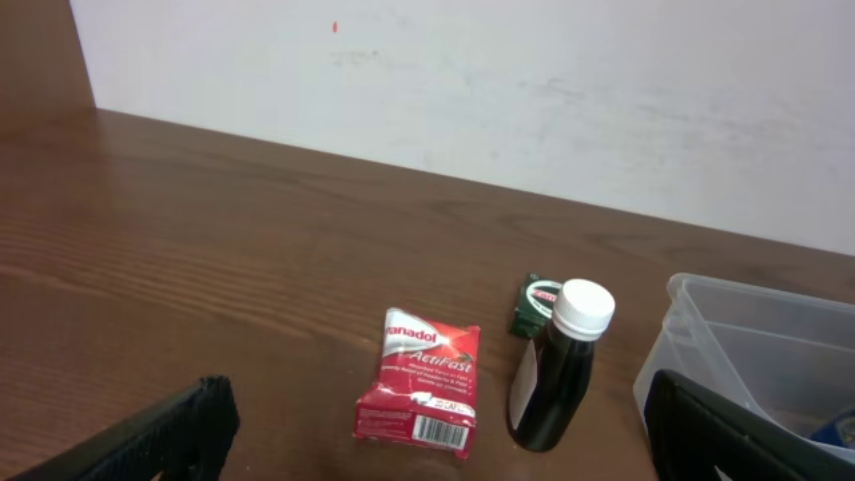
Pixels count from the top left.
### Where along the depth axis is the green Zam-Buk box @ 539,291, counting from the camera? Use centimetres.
37.3 cm

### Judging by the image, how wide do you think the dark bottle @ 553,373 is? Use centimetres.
4.0 cm

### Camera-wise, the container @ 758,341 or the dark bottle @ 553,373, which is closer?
the dark bottle

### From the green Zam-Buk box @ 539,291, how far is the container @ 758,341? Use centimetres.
15.4 cm

